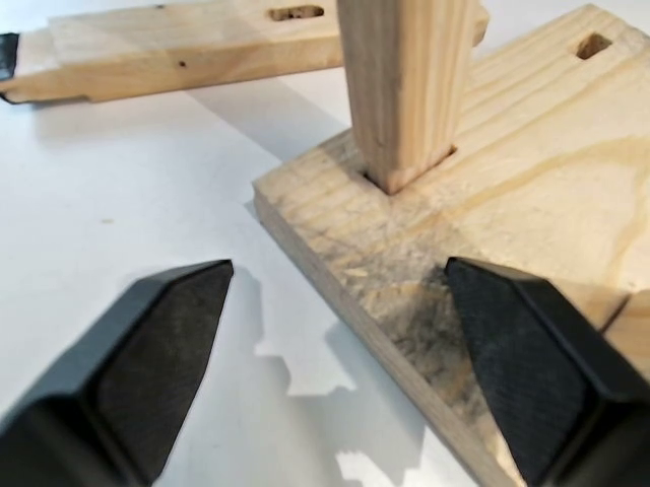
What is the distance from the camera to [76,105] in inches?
6.39

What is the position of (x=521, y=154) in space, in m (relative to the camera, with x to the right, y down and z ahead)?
(0.074, -0.040, 0.120)

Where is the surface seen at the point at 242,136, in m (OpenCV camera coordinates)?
(-0.046, -0.064, 0.161)

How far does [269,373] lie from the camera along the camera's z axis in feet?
0.354

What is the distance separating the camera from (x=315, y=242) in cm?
10.2

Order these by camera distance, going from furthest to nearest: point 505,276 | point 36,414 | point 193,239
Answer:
1. point 193,239
2. point 505,276
3. point 36,414

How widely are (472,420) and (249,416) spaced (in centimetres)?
6.8

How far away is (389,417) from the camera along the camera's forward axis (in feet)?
0.342

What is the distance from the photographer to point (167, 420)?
6.7 centimetres

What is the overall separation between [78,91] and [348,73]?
0.153m

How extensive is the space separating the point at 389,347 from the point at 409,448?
1.48 inches

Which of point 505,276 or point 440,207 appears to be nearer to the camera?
point 505,276

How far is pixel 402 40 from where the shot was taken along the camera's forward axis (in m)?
0.068

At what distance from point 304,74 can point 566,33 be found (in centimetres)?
14.1

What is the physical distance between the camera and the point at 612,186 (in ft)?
0.378

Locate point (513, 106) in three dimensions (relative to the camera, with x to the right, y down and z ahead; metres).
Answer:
(0.078, -0.064, 0.131)

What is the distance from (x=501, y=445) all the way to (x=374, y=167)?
3.53 inches

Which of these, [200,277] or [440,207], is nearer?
[200,277]

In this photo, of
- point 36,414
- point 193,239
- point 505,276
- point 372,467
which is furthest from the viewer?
point 193,239

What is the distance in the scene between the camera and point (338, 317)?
0.117 metres

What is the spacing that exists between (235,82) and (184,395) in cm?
17.2

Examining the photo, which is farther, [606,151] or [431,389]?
[606,151]

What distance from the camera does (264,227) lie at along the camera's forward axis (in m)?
0.132
